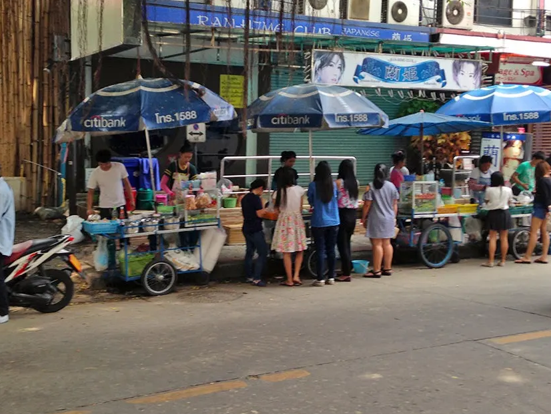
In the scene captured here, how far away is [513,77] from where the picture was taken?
19.4m

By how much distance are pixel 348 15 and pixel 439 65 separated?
2.61 meters

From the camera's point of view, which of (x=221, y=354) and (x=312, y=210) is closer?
(x=221, y=354)

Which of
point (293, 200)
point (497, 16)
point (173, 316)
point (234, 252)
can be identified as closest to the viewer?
point (173, 316)

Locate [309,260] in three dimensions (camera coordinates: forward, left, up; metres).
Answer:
(9.74, -0.49, -0.78)

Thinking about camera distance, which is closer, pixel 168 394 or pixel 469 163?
pixel 168 394

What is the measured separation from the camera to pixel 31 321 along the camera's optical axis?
6.84 meters

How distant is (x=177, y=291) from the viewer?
8.63 meters

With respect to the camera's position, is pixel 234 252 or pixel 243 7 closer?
pixel 243 7

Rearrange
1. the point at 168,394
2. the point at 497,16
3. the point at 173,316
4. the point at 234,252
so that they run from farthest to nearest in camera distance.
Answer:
the point at 497,16
the point at 234,252
the point at 173,316
the point at 168,394

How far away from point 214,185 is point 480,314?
372 cm

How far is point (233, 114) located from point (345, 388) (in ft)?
16.0

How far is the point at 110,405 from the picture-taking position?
449cm

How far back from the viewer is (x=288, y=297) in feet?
27.4

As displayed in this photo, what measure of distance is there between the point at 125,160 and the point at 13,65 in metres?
3.65

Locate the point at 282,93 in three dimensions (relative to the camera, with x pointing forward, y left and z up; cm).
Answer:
(1010, -11, 175)

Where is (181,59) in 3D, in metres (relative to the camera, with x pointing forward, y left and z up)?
(14.96, 2.17, 3.41)

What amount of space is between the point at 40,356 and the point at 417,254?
283 inches

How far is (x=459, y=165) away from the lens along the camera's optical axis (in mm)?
14388

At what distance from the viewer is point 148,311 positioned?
24.5ft

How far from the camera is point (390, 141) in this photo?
61.6ft

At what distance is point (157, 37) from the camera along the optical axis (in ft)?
42.0

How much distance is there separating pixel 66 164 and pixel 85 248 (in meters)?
2.64
